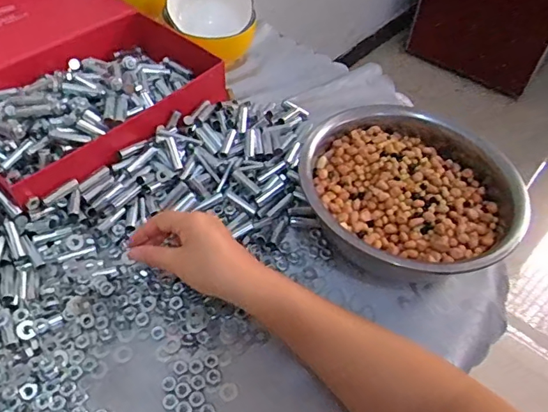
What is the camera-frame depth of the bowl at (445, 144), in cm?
52.6
